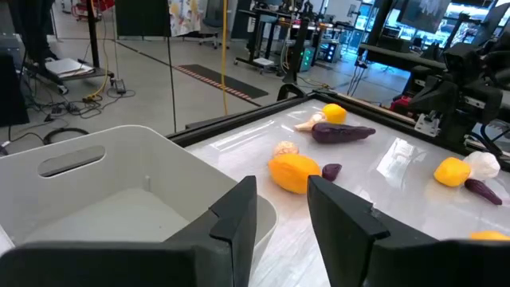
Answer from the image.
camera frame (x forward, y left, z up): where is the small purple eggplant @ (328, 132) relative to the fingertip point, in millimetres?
393, -129, 45

